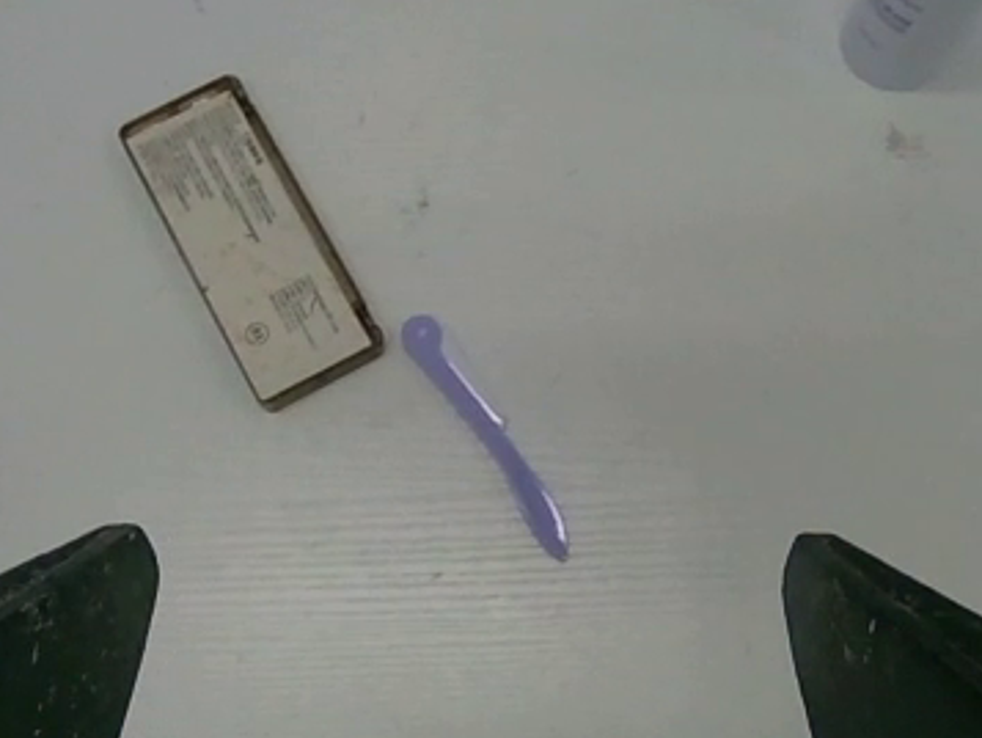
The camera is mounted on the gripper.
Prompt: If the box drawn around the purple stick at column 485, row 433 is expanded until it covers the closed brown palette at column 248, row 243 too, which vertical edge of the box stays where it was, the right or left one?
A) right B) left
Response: A

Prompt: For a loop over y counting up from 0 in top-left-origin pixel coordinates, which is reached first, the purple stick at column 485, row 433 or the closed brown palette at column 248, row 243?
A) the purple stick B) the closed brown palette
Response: B

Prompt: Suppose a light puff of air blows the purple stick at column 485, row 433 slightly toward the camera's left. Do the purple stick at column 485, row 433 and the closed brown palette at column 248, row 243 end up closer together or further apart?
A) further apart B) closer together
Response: B

